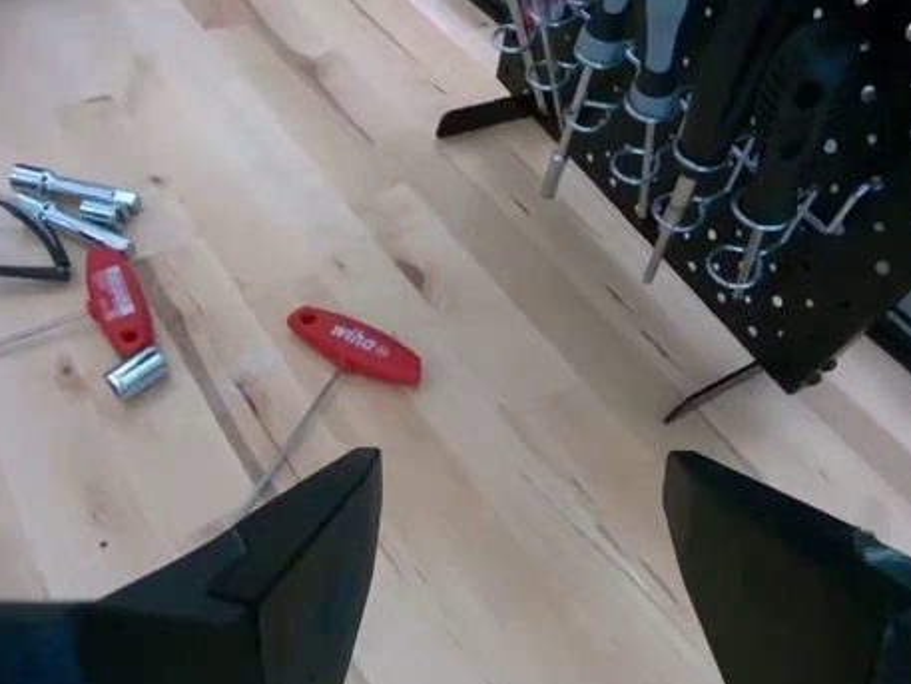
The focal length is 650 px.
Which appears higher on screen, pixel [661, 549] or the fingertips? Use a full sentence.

In the picture, the fingertips appear higher than pixel [661, 549].

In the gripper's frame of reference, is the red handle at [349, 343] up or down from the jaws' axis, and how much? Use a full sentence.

The up/down offset of the red handle at [349, 343] from the tool axis, in the gripper's frame, is 54 millimeters down.

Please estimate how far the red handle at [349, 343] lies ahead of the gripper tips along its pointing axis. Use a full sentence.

The fingertips would come level with the red handle at [349, 343] after a forward move of 217 millimeters.

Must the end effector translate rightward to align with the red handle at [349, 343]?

no

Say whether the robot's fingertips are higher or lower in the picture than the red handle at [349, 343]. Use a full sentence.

The robot's fingertips are lower in the picture.

